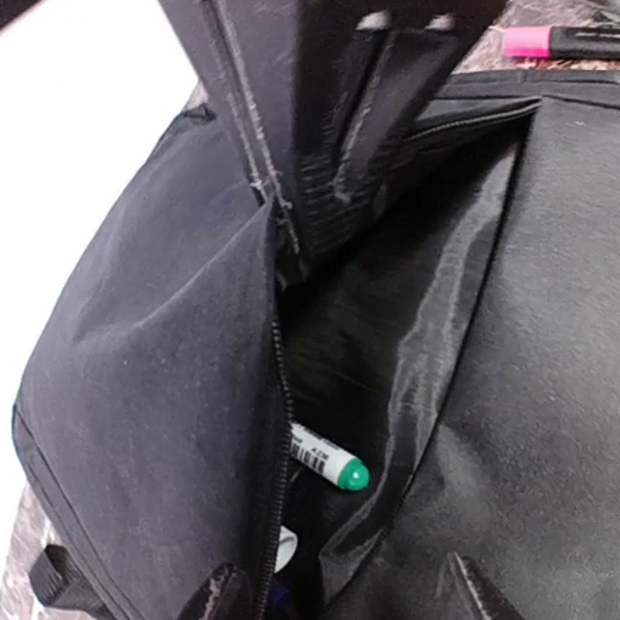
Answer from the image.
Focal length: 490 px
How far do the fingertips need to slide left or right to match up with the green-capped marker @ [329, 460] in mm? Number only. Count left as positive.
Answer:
4
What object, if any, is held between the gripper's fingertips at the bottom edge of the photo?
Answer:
Nothing that can be seen
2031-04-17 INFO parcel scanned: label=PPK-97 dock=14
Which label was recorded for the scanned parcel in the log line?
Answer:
The recorded label was PPK-97.
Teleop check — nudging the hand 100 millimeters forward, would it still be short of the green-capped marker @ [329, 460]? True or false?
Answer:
false
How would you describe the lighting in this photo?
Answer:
Bright, with an overexposed white area at left
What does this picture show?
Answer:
An open black zippered bag with a white, green-ended marker inside it, and a pink and black marker lying on the surface beyond the bag.
